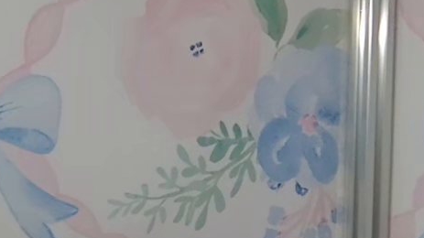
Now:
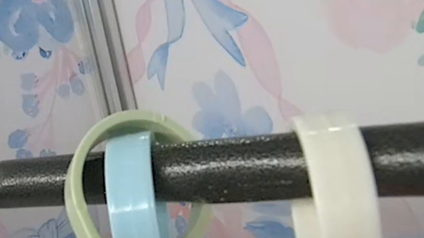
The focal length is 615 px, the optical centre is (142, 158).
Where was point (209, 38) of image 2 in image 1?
out of view
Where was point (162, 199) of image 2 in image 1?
moved
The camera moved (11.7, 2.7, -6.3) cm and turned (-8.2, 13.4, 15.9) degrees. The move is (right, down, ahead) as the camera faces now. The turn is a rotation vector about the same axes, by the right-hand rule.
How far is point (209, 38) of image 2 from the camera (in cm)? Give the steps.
Same point in image 1: out of view, so can't triangulate
Depth ≈ 63.0 cm
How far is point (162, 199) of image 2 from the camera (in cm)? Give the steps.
Same point in image 1: it moved, so can't triangulate
Depth ≈ 16.9 cm
